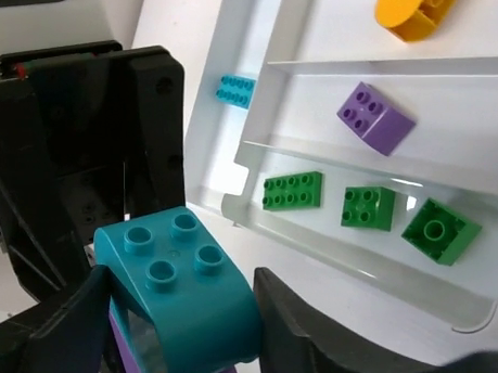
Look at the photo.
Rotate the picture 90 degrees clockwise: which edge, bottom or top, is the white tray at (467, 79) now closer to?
Bottom
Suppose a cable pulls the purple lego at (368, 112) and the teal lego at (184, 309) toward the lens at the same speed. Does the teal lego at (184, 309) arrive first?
Yes
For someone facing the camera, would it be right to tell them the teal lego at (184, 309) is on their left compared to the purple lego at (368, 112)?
No
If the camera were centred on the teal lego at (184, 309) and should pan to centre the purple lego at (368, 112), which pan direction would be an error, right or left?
Left
